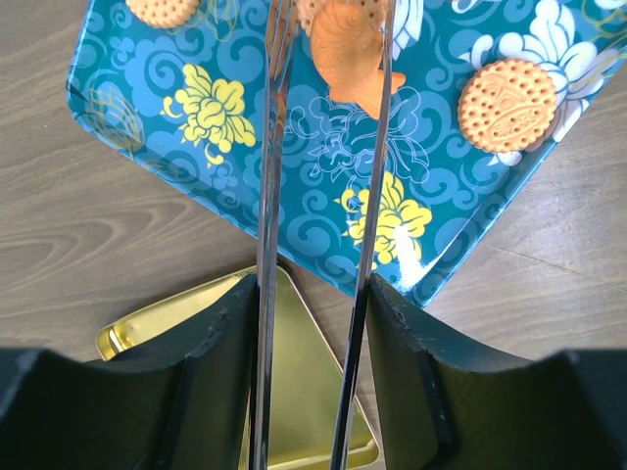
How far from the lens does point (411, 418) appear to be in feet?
0.259

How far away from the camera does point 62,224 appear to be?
28.5cm

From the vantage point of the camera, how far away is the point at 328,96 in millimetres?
221

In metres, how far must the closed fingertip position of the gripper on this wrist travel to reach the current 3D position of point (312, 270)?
0.093

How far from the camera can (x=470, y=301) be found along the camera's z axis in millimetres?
246

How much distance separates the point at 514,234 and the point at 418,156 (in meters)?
0.076

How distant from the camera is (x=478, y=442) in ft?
0.179

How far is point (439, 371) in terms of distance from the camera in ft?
0.204

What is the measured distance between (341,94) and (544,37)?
0.108m

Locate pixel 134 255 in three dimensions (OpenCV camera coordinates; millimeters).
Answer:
(-134, 13, 281)

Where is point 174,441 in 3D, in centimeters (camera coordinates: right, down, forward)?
(-2.4, 3.4, 6.3)

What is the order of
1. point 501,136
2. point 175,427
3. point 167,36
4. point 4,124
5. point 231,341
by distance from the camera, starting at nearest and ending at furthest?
point 175,427, point 231,341, point 501,136, point 167,36, point 4,124

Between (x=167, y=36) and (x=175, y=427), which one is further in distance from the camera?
(x=167, y=36)

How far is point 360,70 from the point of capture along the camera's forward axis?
19.0cm

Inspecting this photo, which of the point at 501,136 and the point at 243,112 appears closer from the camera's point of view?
the point at 501,136

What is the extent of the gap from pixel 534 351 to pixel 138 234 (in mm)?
283

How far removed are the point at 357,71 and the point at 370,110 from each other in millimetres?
25

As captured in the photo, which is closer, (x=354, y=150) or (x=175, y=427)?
(x=175, y=427)

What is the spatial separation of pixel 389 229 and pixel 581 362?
8.09 inches

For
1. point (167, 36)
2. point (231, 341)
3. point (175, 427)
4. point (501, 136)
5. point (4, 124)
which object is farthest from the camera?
point (4, 124)

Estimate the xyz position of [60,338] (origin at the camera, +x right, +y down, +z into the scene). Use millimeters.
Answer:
(-215, 84, 318)

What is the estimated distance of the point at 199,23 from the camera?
22.2cm

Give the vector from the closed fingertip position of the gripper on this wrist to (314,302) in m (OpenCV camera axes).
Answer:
(0.001, 0.027, 0.116)

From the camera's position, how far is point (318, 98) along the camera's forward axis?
0.223 metres

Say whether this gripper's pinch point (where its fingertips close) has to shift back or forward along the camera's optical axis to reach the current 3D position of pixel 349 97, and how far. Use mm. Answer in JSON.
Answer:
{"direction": "forward", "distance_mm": 53}

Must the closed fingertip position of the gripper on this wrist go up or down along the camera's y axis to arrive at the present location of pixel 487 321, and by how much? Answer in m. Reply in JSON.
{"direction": "down", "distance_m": 0.037}
